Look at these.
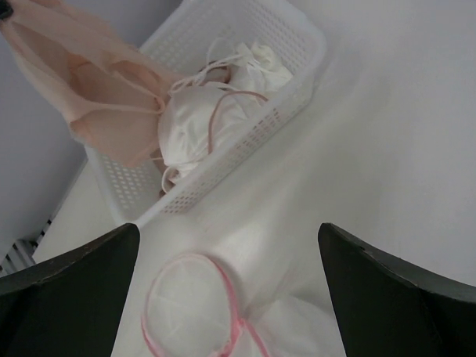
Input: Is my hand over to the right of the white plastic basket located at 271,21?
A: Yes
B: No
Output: B: No
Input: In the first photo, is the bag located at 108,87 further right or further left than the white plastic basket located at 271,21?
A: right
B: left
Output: B: left
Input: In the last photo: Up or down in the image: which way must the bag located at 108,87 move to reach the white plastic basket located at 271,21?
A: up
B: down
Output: A: up
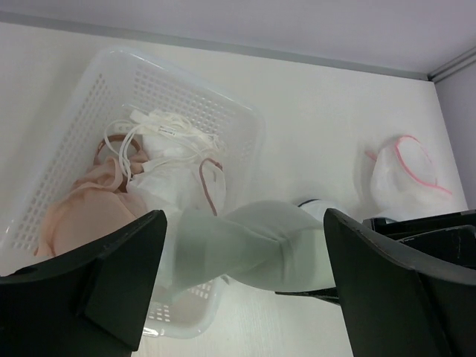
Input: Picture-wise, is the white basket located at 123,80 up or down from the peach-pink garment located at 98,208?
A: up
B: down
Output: A: up
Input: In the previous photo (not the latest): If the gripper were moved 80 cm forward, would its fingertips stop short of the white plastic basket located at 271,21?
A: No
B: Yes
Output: A: No
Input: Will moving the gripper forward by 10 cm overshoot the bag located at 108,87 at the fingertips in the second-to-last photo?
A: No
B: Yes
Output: A: No
